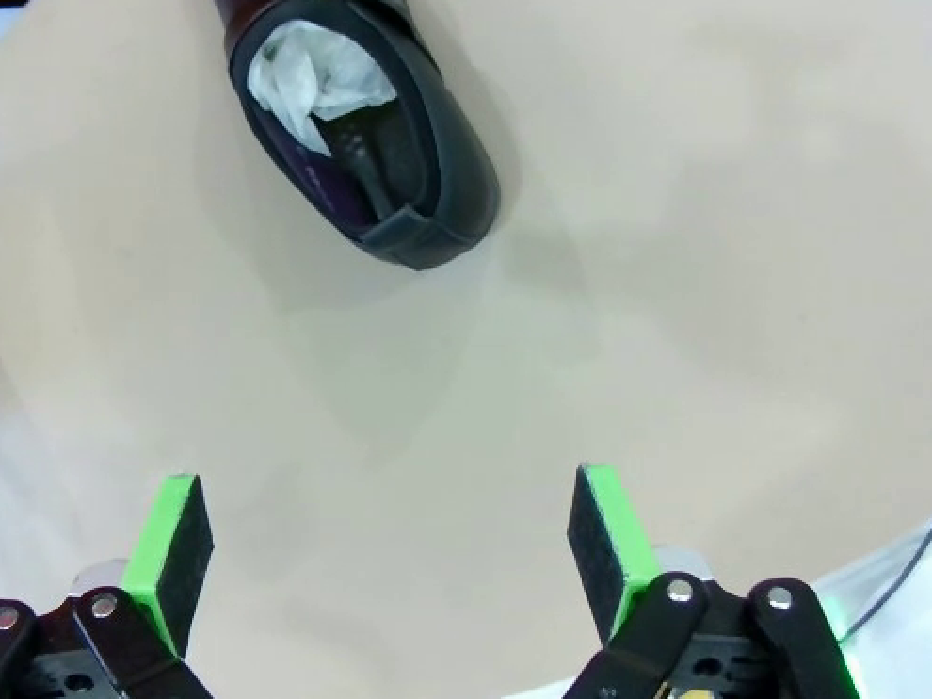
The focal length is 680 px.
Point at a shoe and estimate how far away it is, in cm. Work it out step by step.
Position in the image: (345, 108)
Opposite edges: (243, 102), (411, 18)
Apparent size = sqrt((411 - 243)**2 + (102 - 18)**2) = 188 px
Actual size ~ 8.6 cm
Depth = focal length * actual size / apparent size = 680 * 8.6 / 188 = 31.1 cm
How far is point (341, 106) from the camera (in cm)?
33.4
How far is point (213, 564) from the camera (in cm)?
45.8
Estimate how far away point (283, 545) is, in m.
0.432
